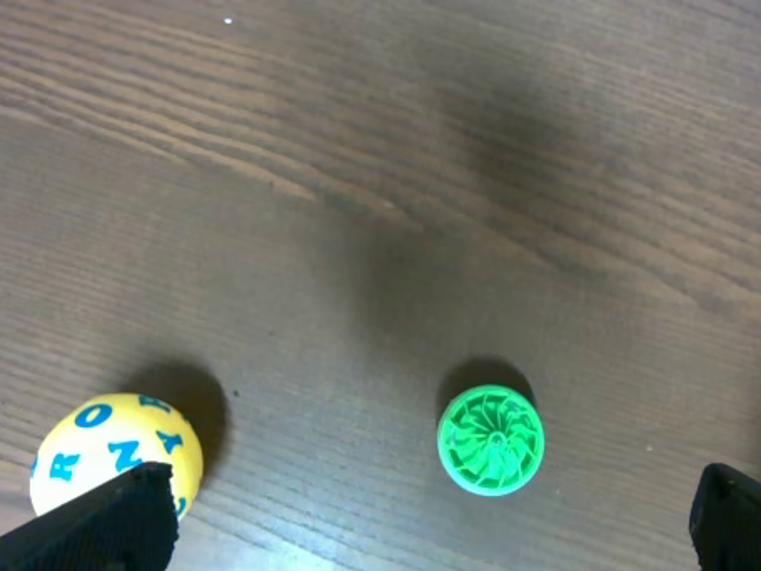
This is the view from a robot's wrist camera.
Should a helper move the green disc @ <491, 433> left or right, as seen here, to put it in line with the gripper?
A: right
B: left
B
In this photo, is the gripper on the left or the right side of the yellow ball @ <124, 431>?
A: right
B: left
A
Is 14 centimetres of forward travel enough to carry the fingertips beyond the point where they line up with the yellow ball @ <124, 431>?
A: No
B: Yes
B
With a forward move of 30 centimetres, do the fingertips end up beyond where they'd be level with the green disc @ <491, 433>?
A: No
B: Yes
B
